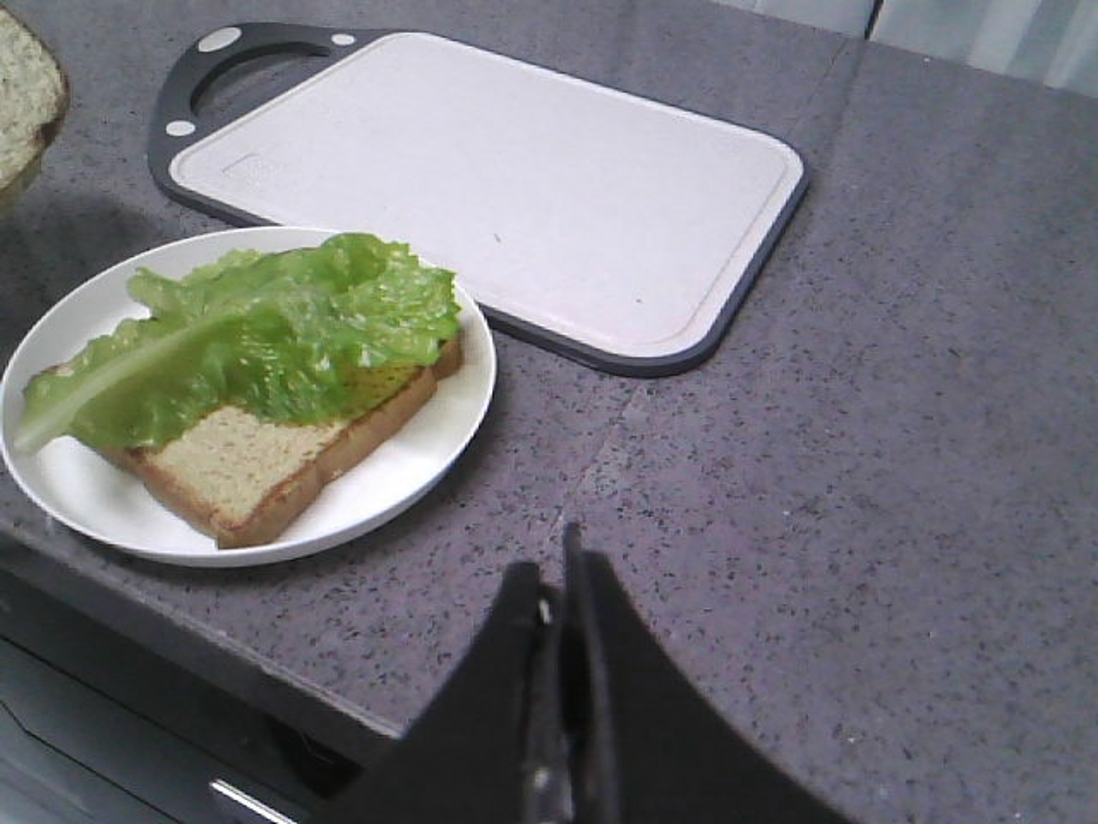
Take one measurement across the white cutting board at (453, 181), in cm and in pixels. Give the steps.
Physical size ≈ 30.4 cm
Edges: (237, 117), (753, 271)
Apparent size = √((753 − 237)² + (271 − 117)²) = 538 px
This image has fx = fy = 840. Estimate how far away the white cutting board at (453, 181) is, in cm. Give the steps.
Depth = focal length × physical size ÷ apparent size = 840 × 30.4 ÷ 538 = 47.5 cm
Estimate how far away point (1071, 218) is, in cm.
49.7
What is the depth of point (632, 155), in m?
0.496
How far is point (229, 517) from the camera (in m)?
0.280
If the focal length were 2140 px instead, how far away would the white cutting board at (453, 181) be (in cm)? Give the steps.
Depth = focal length × physical size ÷ apparent size = 2140 × 30.4 ÷ 538 = 120.9 cm
